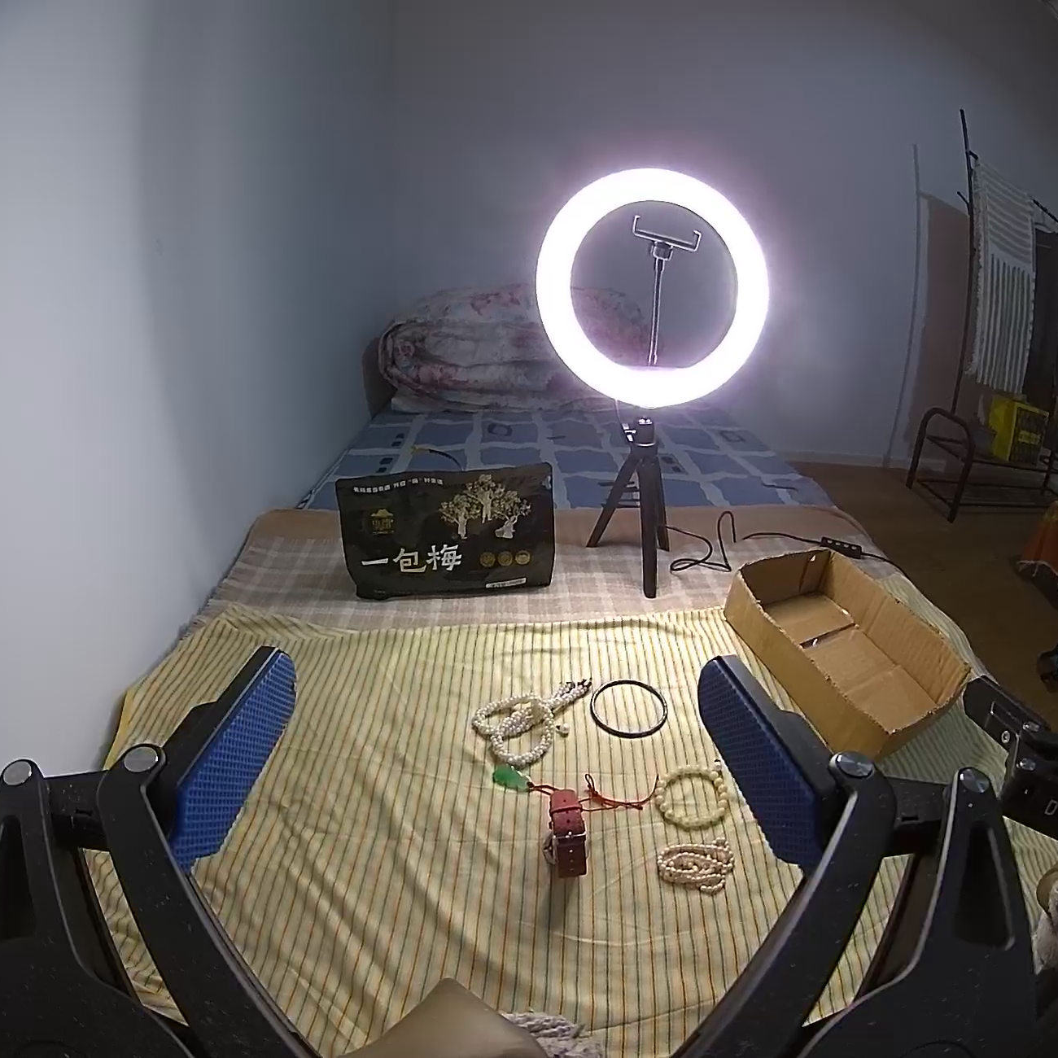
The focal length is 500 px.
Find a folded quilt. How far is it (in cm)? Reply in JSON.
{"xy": [465, 343], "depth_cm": 123.0}
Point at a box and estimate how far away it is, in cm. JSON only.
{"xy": [840, 642], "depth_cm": 44.9}
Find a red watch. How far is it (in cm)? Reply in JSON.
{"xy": [569, 829], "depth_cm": 26.5}
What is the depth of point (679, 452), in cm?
104.2
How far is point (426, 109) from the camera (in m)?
1.332
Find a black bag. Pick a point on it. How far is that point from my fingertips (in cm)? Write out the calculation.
Where the fingertips would meet: at (490, 644), depth ≈ 13.1 cm
Black bag: at (445, 534), depth ≈ 55.5 cm
Ahead = object depth - fingertip depth = 55.5 - 13.1 = 42.4 cm
Right of the fingertips ≈ -5.1 cm
Down from the fingertips ≈ -1.2 cm
Straight-line distance = √(ahead² + right² + down²) = √(42.4² + (-5.1)² + (-1.2)²) = 42.7 cm
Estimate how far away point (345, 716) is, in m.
0.405
